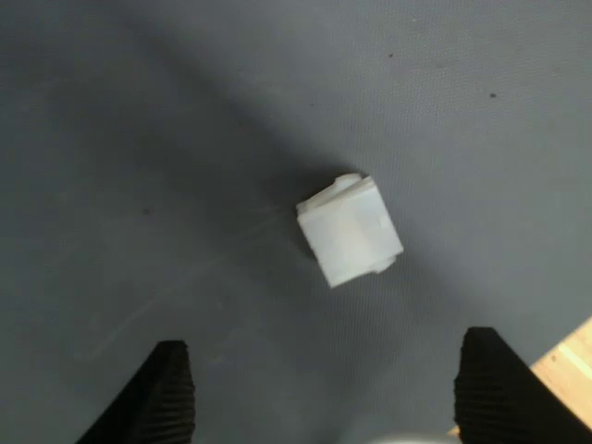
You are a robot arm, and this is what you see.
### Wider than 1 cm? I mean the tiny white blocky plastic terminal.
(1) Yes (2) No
1

